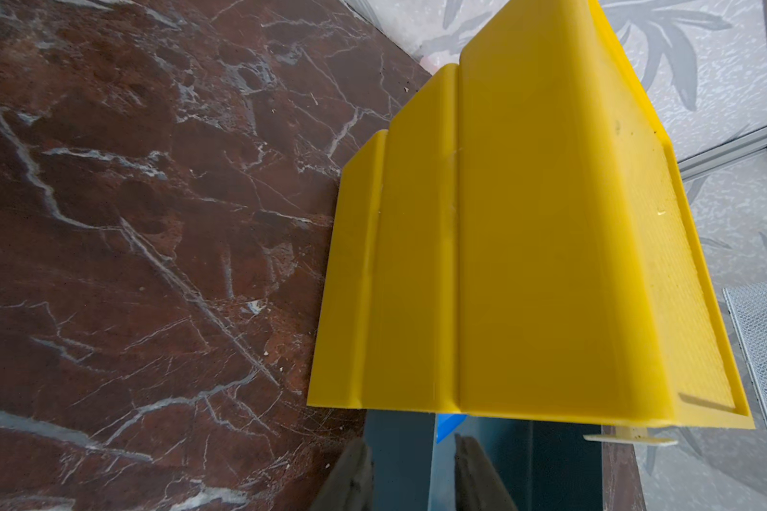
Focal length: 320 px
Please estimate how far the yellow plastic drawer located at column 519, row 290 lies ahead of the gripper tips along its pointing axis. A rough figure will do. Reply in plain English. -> Roughly 4 centimetres.
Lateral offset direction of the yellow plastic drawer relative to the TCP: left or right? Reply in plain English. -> The answer is right.
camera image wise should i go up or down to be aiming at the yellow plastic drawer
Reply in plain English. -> Should be up.
